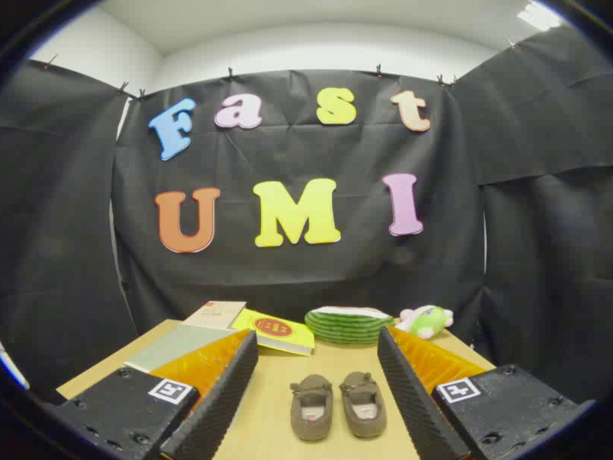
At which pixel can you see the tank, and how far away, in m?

no tank in this image

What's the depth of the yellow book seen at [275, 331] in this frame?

0.743 metres

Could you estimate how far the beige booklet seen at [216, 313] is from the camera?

0.800 metres

